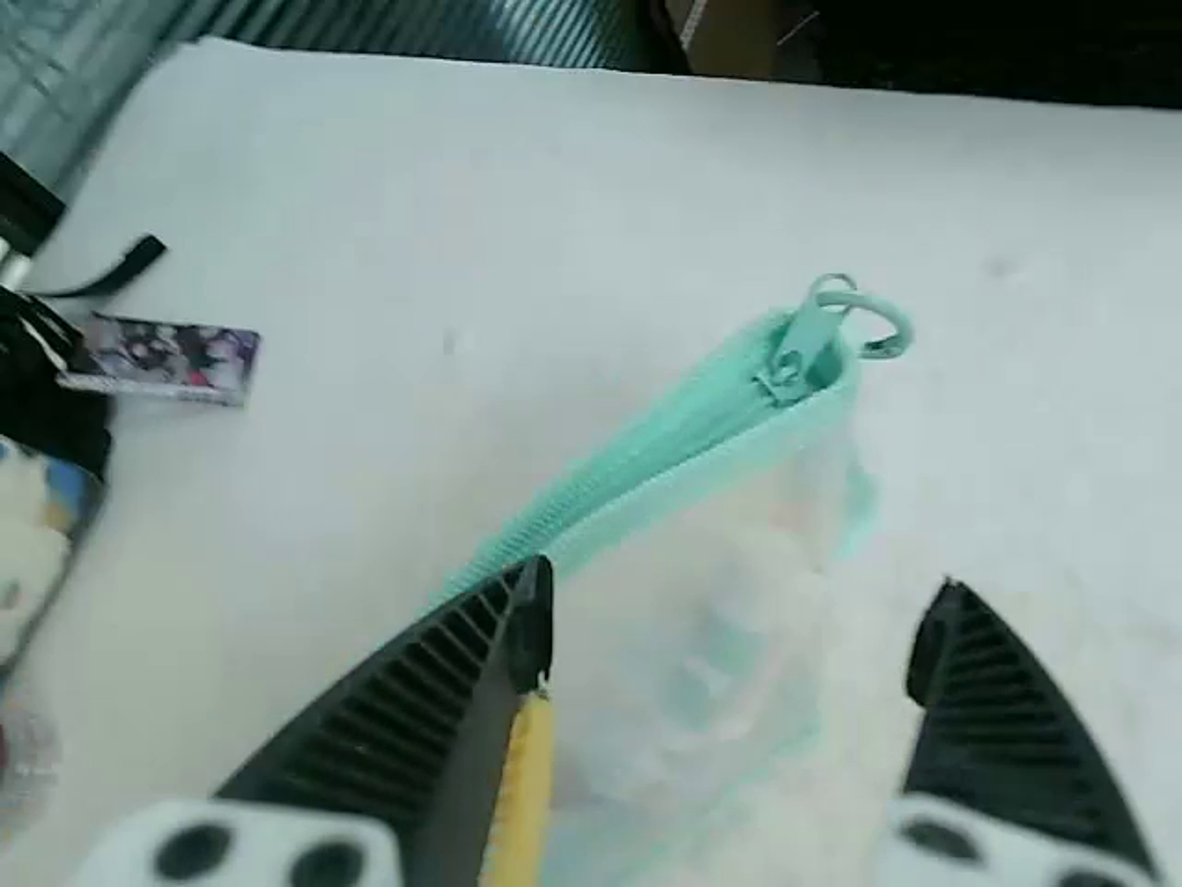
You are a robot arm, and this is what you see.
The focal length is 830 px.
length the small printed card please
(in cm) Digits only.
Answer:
9.5
